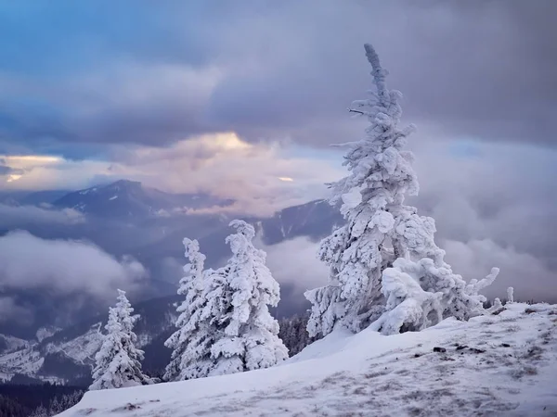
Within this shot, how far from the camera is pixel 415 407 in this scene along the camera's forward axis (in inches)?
258

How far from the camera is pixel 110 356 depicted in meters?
28.8

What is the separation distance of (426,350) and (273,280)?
12922 millimetres

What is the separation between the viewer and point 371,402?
703 centimetres

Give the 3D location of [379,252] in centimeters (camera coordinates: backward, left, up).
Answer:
(-1745, -427, -187)

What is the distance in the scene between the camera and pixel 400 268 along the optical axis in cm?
1565

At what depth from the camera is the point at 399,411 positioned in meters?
6.48

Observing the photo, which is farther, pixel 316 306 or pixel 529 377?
pixel 316 306

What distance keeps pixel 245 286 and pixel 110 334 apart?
13.7m

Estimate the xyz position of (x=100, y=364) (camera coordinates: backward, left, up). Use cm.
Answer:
(-2895, 1250, -1100)

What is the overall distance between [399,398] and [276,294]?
15571 mm

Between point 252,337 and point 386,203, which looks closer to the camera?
point 386,203

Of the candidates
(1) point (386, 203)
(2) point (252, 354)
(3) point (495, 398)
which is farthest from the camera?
(2) point (252, 354)

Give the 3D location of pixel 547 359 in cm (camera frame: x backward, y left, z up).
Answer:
(-756, -494, -277)

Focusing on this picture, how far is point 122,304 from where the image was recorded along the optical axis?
30172 millimetres

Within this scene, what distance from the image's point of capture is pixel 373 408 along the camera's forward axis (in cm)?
678

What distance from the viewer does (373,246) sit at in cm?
1731

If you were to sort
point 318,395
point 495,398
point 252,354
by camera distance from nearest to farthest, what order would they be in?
1. point 495,398
2. point 318,395
3. point 252,354

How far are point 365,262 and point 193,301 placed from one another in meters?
11.4

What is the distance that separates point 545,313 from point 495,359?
13.4 ft

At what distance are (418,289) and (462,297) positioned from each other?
1.87m

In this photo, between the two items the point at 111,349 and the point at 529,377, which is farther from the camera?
the point at 111,349

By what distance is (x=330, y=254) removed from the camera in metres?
18.7
